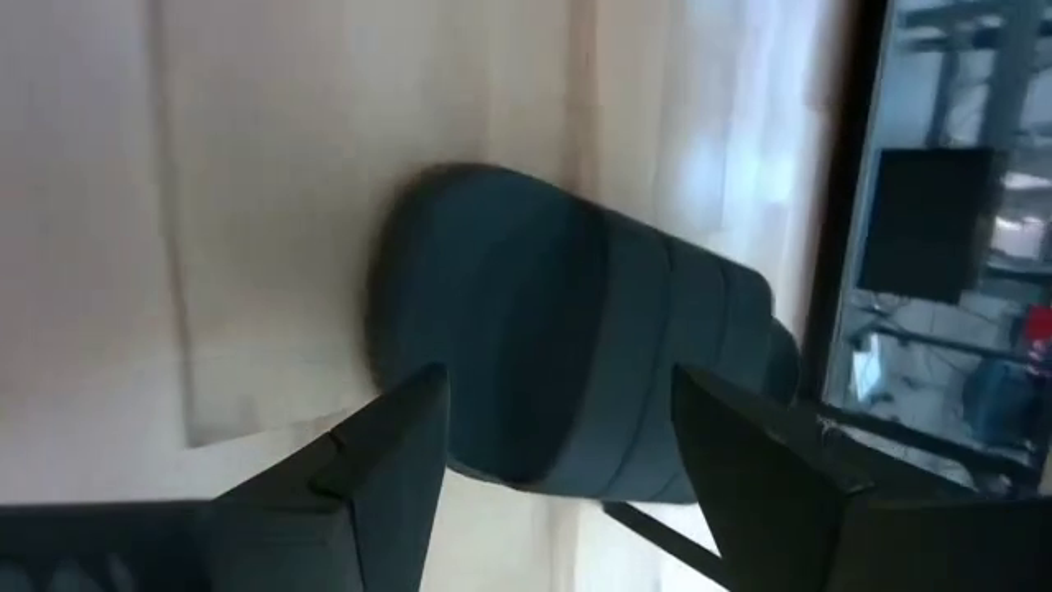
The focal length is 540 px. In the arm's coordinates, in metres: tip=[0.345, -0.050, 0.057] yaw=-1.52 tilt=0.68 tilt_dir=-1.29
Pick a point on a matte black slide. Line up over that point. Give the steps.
Matte black slide: at (567, 370)
Going straight down, the gripper lands at: (440, 326)
Offset right in the image ≈ 0.028 m
Offset up in the image ≈ -0.012 m
Image right, in the arm's axes = (cos(yaw), sin(yaw)) = (cos(-1.52), sin(-1.52)) = (0.051, -0.999)
Image up, in the arm's axes = (-sin(yaw), cos(yaw)) = (0.999, 0.051)
Move = offset right × image right + offset up × image up = 0.028 × (0.051, -0.999) + (-0.012) × (0.999, 0.051) = (-0.011, -0.029) m
New position = tip + move = (0.345, -0.050) + (-0.011, -0.029) = (0.334, -0.079) m
Distance to move = √((-0.011)² + (-0.029)²) = 0.031 m
Already lined up (within 0.02 m)? 0.031 ≥ 0.02, so no
